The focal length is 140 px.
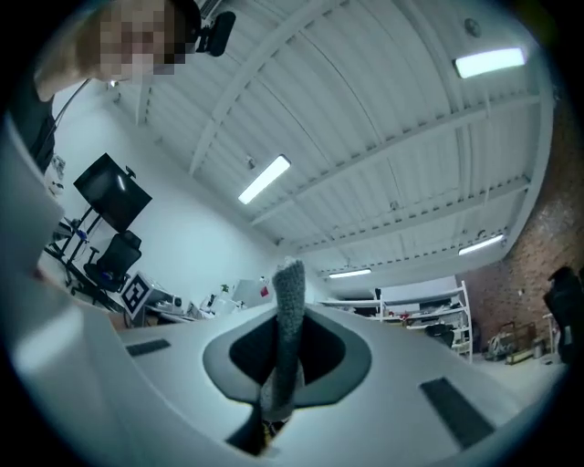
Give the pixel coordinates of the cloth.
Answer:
[289, 311]

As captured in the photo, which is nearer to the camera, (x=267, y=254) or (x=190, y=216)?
(x=190, y=216)

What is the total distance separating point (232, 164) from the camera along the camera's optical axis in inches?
84.12

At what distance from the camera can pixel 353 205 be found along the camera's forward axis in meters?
2.20

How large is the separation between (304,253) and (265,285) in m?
1.43

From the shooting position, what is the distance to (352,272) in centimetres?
325.9

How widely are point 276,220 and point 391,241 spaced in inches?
101.29

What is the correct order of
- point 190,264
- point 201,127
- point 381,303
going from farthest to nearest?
1. point 381,303
2. point 190,264
3. point 201,127

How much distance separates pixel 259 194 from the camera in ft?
8.38

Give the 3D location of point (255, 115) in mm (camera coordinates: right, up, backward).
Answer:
(-449, 1542, -1451)

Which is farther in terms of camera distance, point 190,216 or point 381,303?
point 381,303

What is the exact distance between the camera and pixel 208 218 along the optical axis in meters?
2.54

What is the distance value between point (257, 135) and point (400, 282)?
4.59m

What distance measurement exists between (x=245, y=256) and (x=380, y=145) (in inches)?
120.70

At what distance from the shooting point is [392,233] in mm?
2210

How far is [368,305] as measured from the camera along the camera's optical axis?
117.15 inches

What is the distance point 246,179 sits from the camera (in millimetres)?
2326

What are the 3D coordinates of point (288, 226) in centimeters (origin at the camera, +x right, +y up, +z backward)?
(-3.7, 15.4, -312.5)
